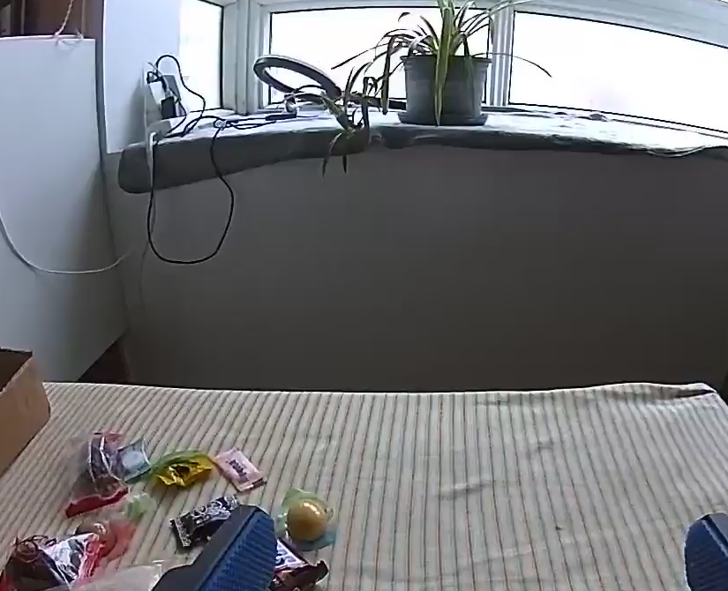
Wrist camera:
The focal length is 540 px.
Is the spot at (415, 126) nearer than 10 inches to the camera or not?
No
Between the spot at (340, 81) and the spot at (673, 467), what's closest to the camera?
spot at (673, 467)
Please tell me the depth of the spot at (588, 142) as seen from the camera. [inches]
28.5
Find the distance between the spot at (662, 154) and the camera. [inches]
27.9
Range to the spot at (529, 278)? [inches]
31.7
